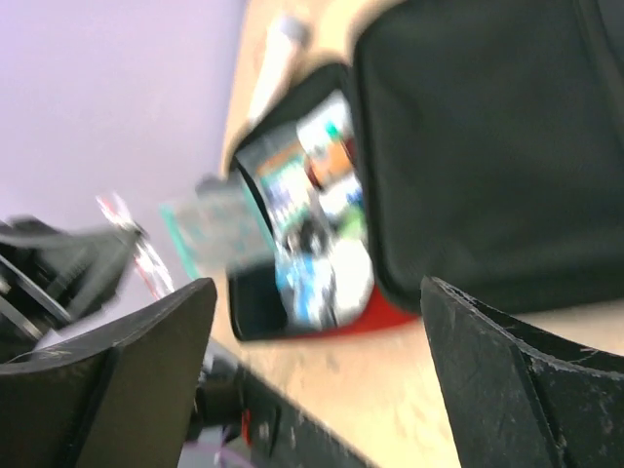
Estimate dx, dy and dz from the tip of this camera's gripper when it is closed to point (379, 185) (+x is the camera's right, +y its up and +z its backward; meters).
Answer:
(0.045, 0.057, -0.127)

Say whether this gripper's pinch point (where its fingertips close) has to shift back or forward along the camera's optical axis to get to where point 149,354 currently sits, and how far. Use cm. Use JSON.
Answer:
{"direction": "back", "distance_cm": 5.6}

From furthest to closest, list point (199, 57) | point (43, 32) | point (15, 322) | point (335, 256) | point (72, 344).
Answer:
point (199, 57) > point (43, 32) > point (335, 256) > point (15, 322) > point (72, 344)

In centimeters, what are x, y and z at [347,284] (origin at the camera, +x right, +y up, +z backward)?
(2.7, -4.3, -37.5)

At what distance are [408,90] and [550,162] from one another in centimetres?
10.8

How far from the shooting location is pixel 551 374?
0.215 feet

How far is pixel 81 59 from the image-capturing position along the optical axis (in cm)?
63.8

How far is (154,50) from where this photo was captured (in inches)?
27.67

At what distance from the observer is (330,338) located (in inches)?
16.39

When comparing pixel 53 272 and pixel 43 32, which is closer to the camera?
pixel 53 272

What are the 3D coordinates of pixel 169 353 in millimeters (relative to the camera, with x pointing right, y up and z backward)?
(-41, -31, -104)

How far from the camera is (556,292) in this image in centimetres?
21.4

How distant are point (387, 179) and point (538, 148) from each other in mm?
96

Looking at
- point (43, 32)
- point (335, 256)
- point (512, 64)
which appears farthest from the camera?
point (43, 32)

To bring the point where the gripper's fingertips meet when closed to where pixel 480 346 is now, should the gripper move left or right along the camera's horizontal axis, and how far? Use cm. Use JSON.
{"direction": "right", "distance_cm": 4.1}

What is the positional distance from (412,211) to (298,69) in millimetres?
364

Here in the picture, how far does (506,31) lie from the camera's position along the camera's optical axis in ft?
0.813

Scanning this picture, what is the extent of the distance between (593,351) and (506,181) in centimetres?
17.8

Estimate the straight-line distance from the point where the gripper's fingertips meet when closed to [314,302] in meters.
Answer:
0.259

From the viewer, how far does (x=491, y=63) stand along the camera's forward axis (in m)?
0.249

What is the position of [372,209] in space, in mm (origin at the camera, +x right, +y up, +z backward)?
(38, 22, -276)

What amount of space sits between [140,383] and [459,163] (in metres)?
0.227

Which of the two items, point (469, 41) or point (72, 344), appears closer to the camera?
point (72, 344)

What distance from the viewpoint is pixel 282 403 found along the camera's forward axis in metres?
0.471

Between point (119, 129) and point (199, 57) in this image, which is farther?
point (199, 57)

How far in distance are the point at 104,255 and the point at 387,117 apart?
9.11 inches

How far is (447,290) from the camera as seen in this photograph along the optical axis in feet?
0.404
